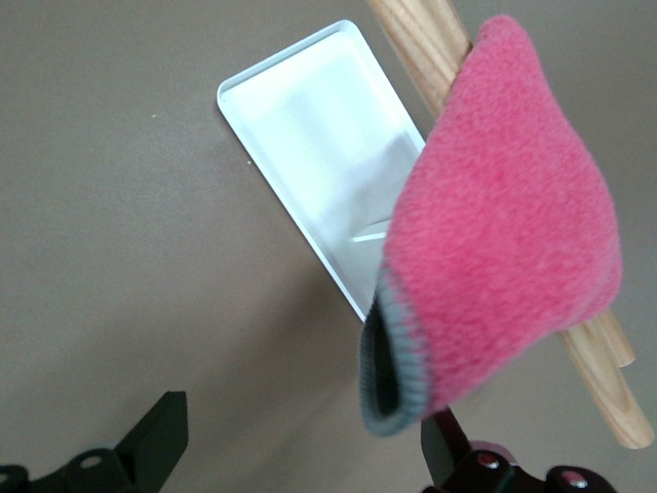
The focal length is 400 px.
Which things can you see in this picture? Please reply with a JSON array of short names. ["pink and grey cloth", "white tray", "wooden rods", "black gripper fingers", "grey-brown surface"]
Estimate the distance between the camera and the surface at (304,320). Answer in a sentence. I'd estimate 24.4 centimetres.
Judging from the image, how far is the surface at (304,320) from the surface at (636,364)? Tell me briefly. About 30.8 centimetres apart.
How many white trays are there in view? There is one white tray.
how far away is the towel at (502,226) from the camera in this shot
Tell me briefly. Maybe 11.1 centimetres.
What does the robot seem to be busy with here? It seems to be handling a cloth that is draped over a wooden bar, either hanging it up or taking it off.
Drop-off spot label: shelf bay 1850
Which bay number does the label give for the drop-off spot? The label gives bay 1850.
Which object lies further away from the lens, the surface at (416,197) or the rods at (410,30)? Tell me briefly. The rods at (410,30), by depth.
